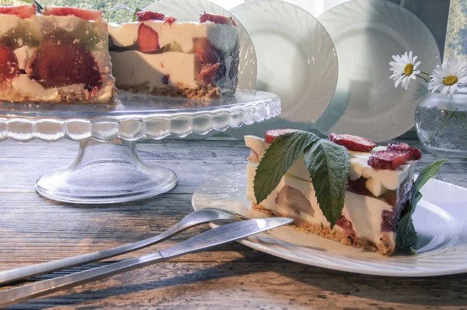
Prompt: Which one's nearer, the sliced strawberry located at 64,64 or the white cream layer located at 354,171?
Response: white cream layer

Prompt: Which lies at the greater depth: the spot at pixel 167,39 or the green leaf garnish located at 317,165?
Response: spot at pixel 167,39

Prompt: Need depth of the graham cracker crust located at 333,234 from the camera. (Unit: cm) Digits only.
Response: 38.0

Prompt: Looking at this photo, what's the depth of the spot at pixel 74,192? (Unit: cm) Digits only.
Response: 45.7

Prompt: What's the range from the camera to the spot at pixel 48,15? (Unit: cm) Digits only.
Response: 44.4

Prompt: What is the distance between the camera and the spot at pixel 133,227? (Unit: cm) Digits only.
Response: 40.7

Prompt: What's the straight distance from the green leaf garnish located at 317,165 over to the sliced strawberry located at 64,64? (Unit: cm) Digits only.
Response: 19.7

